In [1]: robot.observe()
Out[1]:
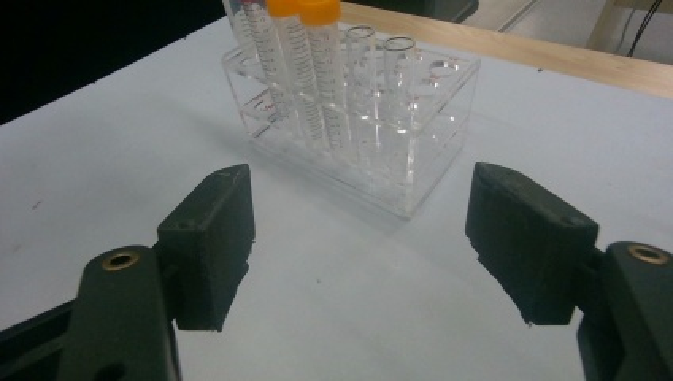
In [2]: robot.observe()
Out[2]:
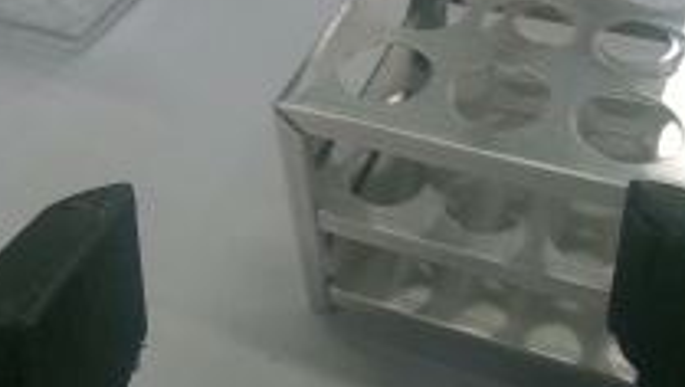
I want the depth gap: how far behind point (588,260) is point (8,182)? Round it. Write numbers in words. Nine centimetres
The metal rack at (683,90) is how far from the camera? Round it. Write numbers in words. Fourteen centimetres
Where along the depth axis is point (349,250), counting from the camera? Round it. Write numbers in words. Nineteen centimetres
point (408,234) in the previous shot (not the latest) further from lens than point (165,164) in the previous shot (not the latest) Nope
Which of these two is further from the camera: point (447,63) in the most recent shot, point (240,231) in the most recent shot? Point (240,231) in the most recent shot
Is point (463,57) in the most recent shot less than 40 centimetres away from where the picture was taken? Yep
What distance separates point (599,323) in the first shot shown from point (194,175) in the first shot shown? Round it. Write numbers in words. Twenty-six centimetres
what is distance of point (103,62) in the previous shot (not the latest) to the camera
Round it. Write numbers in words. Fifty-six centimetres
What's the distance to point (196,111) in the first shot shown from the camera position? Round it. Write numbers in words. Thirty-three centimetres
